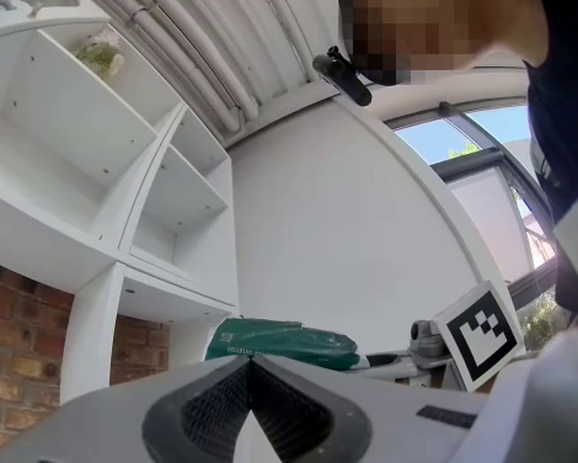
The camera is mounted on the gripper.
| distance from the shelf at pixel (139, 197) to point (314, 207) | 82.7 cm |
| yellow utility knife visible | No |
